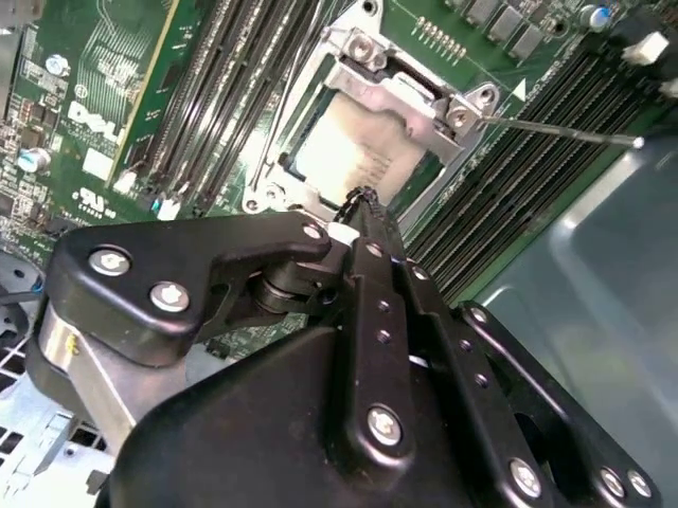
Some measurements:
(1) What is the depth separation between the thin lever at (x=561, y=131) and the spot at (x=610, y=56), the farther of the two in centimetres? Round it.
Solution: 2 cm
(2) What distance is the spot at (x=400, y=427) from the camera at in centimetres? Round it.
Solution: 7 cm
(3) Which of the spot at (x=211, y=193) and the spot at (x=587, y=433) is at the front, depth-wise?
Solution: the spot at (x=587, y=433)
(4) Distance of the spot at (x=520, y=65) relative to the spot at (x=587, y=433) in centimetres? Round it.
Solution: 13 cm
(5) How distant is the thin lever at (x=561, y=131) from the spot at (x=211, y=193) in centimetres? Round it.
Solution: 14 cm
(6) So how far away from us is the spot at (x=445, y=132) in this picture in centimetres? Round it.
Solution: 17 cm
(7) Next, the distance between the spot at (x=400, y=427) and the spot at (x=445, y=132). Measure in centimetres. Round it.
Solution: 13 cm
